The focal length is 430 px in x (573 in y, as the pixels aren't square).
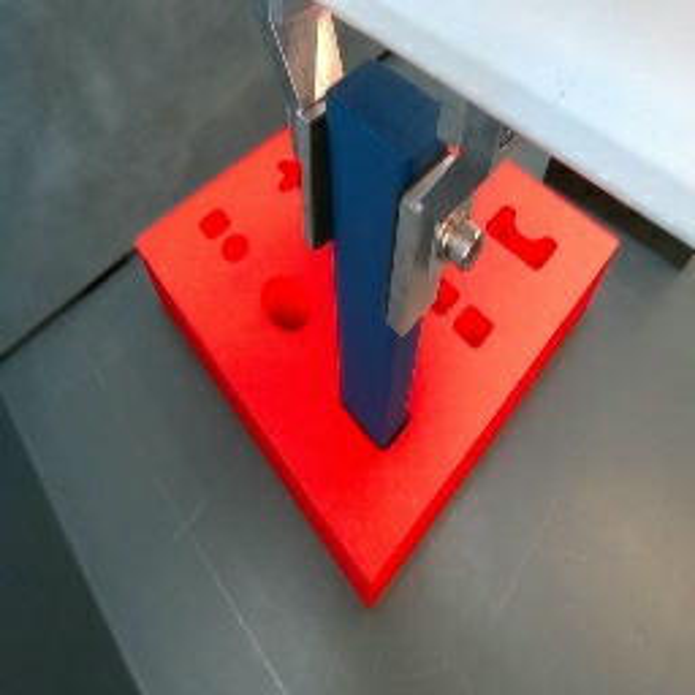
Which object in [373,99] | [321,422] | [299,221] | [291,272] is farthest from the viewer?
[299,221]

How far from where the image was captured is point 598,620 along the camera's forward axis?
0.222 m

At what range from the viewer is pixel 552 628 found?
221 millimetres

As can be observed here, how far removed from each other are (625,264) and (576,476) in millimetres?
152

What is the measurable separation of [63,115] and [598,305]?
418 mm

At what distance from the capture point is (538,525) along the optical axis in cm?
24.5

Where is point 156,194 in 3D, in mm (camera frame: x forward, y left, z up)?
(357, 155, 99)

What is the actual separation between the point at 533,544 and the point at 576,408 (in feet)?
0.260

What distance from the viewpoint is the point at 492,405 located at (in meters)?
0.224

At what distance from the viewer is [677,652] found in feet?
0.704

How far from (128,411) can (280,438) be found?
133mm

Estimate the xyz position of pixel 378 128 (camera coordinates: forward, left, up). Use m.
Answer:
(0.114, -0.011, 0.045)

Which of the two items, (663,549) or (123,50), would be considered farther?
(123,50)

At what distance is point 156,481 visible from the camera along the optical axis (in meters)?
0.266

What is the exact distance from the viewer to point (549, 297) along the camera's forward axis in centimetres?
25.4

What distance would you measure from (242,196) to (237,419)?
0.392 feet

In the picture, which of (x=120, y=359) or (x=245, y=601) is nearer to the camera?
(x=245, y=601)

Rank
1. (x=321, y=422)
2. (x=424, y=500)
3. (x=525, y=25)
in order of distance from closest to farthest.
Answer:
(x=525, y=25)
(x=424, y=500)
(x=321, y=422)

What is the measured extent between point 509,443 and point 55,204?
0.353 m

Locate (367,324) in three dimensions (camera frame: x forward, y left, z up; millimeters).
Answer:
(165, -11, 8)

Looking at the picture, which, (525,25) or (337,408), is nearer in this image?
(525,25)

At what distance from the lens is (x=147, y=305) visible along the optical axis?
330mm

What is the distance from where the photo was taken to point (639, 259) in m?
0.331
